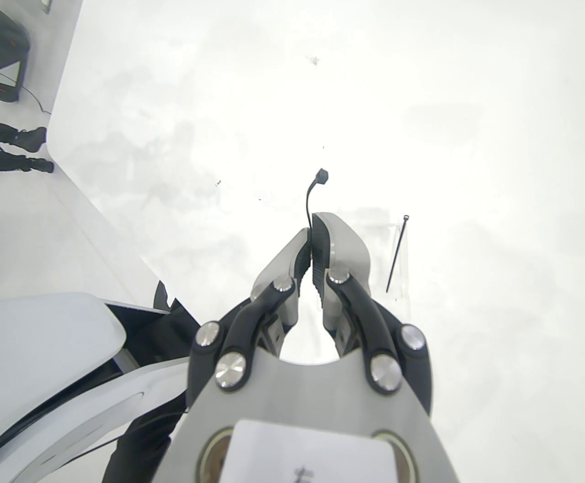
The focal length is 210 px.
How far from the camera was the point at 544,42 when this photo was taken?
0.186 m

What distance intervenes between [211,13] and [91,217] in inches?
87.23

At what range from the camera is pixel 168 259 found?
349 mm

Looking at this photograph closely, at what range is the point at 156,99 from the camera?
0.344m

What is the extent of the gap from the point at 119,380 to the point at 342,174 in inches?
19.04

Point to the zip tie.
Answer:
(321, 177)

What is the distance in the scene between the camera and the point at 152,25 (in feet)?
1.126

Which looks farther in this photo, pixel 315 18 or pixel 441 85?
pixel 315 18

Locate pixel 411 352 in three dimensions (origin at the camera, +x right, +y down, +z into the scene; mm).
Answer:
(33, 41, 66)

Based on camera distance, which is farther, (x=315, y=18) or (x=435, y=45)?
(x=315, y=18)

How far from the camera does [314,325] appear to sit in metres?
0.265

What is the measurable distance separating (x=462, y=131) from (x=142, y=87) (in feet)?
1.617

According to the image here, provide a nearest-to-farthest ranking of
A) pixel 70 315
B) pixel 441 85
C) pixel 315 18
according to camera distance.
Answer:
1. pixel 441 85
2. pixel 315 18
3. pixel 70 315

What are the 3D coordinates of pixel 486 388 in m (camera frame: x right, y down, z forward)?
(0.179, 0.164, 0.206)

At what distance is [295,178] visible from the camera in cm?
26.9

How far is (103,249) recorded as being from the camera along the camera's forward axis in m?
1.673

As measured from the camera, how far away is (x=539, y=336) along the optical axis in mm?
191

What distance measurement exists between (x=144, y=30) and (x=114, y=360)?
573 millimetres
